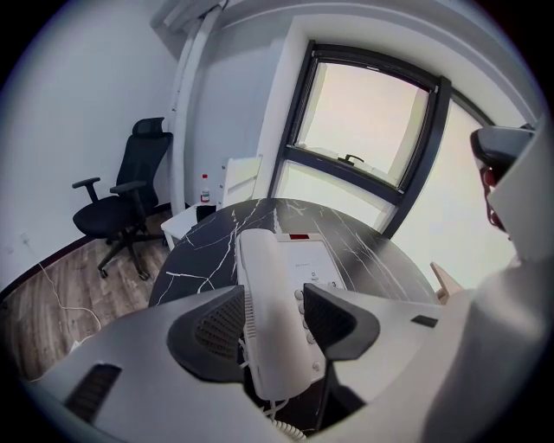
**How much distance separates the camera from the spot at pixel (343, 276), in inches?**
10.7 inches.

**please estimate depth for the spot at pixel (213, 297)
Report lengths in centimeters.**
Roughly 6.6 centimeters from the viewpoint.

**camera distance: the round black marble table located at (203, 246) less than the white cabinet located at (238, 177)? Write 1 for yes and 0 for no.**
1

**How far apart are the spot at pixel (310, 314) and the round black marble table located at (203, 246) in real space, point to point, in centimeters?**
The distance is about 24.4 centimeters.

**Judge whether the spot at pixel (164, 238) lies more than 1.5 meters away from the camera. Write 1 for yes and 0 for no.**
0

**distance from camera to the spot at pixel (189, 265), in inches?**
That's 8.1 inches.

